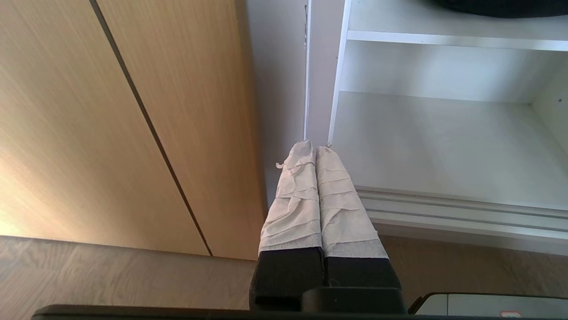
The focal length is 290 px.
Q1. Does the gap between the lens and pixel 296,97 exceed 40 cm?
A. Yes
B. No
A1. A.

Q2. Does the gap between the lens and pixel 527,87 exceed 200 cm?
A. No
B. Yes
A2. A.

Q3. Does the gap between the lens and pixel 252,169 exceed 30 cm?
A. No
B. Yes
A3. B.

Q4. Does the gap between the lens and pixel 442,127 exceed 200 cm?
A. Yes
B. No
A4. B.

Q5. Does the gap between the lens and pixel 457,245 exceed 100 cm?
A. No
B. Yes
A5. A.

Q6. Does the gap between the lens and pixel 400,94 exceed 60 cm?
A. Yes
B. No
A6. A.

